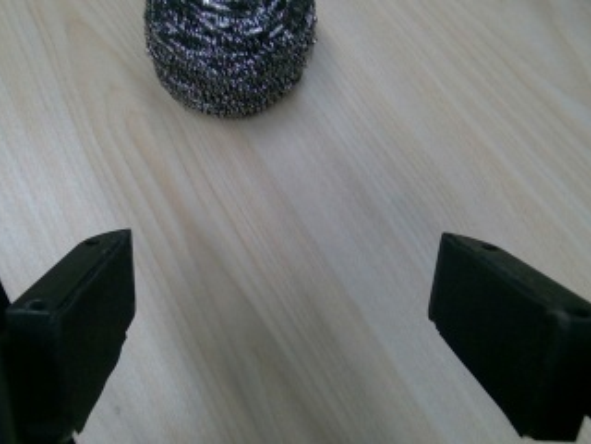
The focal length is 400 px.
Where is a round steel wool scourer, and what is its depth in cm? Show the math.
Pixel: (228, 47)
Opposite edges: (152, 58), (307, 58)
Span in pixels = 307 - 152 = 155 px
Actual span ≈ 5.5 cm
Distance = focal length × actual span / span in pixels = 400 × 5.5 / 155 = 14.2 cm
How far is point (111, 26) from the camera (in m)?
0.17
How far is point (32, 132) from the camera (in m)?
0.16
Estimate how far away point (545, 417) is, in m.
0.07
